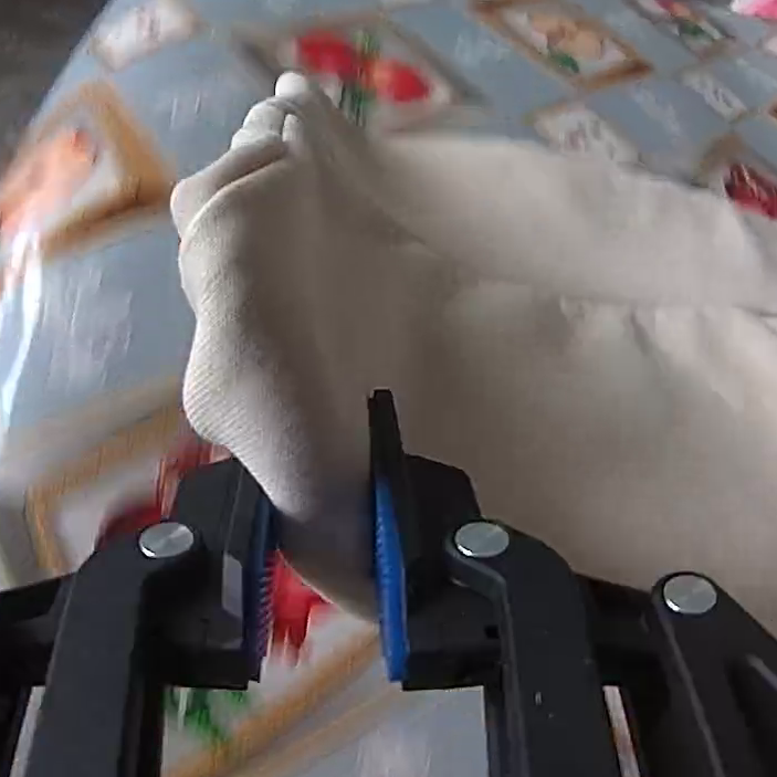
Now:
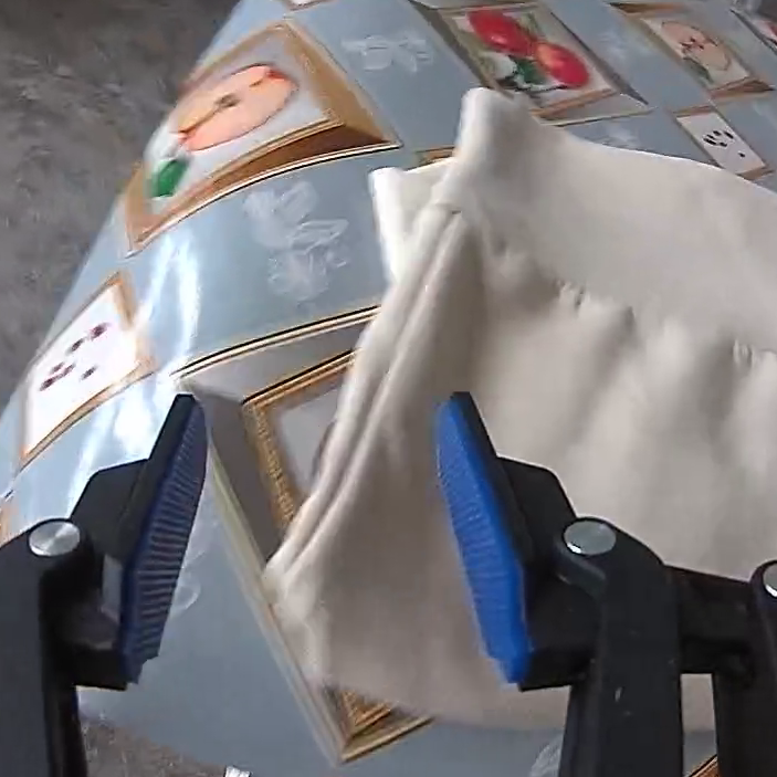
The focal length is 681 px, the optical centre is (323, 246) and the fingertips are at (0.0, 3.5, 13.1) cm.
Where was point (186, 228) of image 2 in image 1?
out of view
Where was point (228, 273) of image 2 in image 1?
[17, 367]
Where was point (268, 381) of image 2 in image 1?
[50, 472]
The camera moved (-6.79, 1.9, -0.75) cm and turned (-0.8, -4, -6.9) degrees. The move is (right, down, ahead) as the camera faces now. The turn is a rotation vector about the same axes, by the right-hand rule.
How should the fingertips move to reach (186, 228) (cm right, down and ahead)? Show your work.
Match in image 1: out of view, so can't triangulate
Depth ~ 27.4 cm
Right of the camera = (x - centre x) * depth / focal length = (186 - 323) * 27.4 / 681 = -5.5 cm
Down from the camera = (y - centre y) * depth / focal length = (228 - 246) * 27.4 / 681 = -0.7 cm
From the fingertips = (right, down, depth) - fingertips = (-5.5, -0.7, 27.4) - (0.0, 3.5, 13.1) = (-5.5, -4.2, 14.3) cm
Is that point where the fingertips would close? no
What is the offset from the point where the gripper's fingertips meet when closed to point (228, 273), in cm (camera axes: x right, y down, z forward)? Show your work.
Match in image 1: (17, 367)
Lens distortion: too large to triangulate
Depth ~ 25.1 cm
Right of the camera = (x - centre x) * depth / focal length = (228 - 323) * 25.1 / 681 = -3.5 cm
Down from the camera = (y - centre y) * depth / focal length = (273 - 246) * 25.1 / 681 = 1.0 cm
From the fingertips = (right, down, depth) - fingertips = (-3.5, 1.0, 25.1) - (0.0, 3.5, 13.1) = (-3.5, -2.5, 12.0) cm
Is that point where the fingertips would close? no
